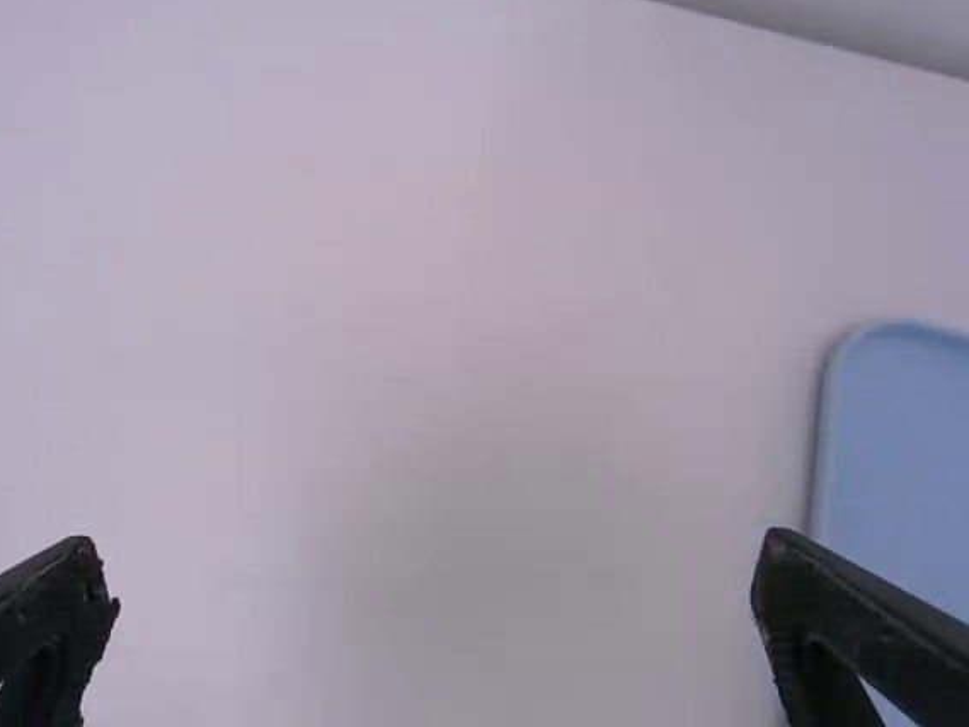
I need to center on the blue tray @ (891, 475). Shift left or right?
right
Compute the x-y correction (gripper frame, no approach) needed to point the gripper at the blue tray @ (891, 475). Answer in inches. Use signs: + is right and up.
7.4, -3.9
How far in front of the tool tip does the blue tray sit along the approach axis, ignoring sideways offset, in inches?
5.8
